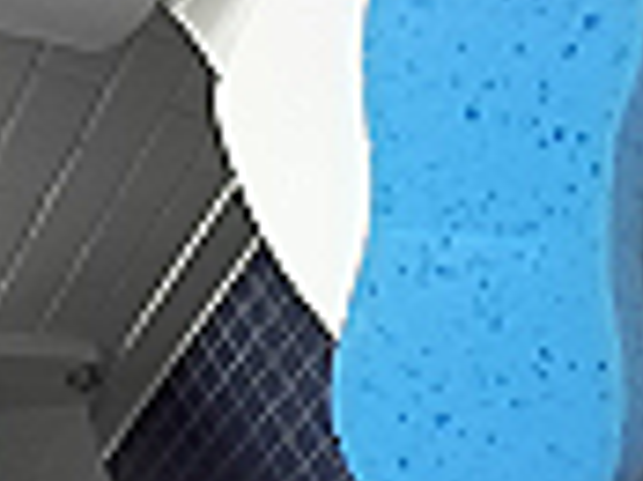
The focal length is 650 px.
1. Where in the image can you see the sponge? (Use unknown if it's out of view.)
(513,225)
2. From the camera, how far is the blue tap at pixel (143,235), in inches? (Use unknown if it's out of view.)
unknown
